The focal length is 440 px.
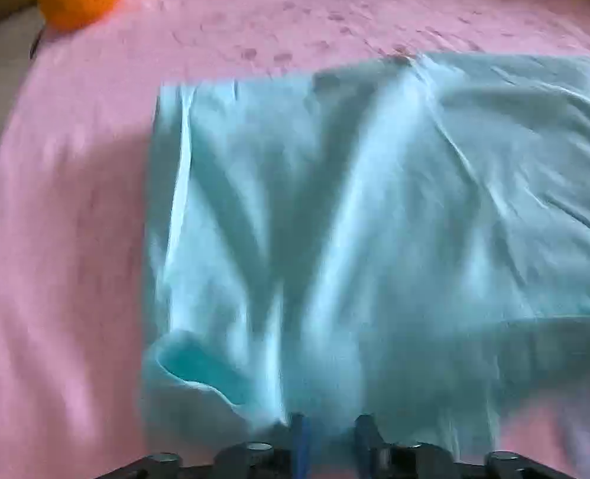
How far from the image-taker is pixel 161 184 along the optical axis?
0.761 ft

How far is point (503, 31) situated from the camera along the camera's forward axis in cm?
37.6

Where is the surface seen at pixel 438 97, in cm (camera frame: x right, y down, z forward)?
(9.9, -10.6, 29.5)

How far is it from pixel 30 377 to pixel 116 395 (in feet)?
0.183

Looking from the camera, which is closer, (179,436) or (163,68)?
(179,436)

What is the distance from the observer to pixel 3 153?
309 millimetres

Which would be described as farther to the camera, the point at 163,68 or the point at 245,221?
the point at 163,68

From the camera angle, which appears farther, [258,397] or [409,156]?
[409,156]

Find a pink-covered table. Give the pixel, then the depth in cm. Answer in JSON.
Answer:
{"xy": [93, 201], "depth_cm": 25.9}

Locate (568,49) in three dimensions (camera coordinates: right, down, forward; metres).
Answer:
(0.270, -0.213, 0.364)

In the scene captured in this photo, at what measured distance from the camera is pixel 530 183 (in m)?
0.243

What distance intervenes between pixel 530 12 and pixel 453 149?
0.317m

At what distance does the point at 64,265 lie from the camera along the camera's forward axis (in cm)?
23.1

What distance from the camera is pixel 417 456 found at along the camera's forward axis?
0.295ft

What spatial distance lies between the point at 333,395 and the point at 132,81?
11.97 inches

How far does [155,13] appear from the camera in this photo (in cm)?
42.8

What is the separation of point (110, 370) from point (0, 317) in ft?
0.298

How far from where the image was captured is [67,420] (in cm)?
17.6
